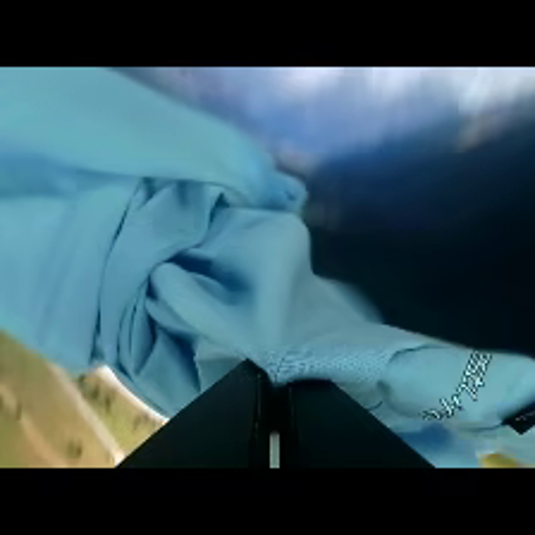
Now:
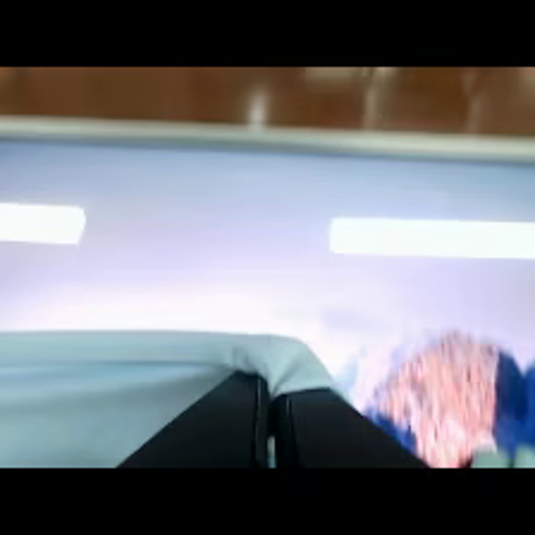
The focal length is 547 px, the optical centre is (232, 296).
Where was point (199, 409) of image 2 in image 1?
on the gripper
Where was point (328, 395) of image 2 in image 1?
on the gripper
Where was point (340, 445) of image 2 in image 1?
on the gripper
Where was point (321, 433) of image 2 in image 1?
on the gripper
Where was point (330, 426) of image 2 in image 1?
on the gripper
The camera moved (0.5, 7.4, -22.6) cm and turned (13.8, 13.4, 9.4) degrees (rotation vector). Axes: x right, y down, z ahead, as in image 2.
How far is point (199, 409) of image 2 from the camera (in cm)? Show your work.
Same point in image 1: it moves with the camera, so can't triangulate
Depth ≈ 12.7 cm
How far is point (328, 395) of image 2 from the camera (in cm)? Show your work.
Same point in image 1: it moves with the camera, so can't triangulate
Depth ≈ 13.9 cm
